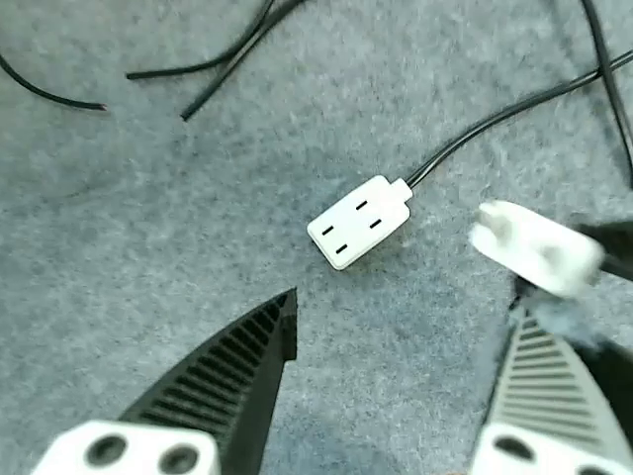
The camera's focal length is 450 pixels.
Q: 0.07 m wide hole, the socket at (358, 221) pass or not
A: yes
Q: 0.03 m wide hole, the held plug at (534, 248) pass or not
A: yes
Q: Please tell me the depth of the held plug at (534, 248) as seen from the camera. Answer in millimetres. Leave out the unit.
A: 103
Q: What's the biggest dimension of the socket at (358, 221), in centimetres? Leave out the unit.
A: 5.7
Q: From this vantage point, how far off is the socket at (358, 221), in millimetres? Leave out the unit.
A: 229
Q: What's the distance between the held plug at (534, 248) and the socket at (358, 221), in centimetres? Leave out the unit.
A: 13.0
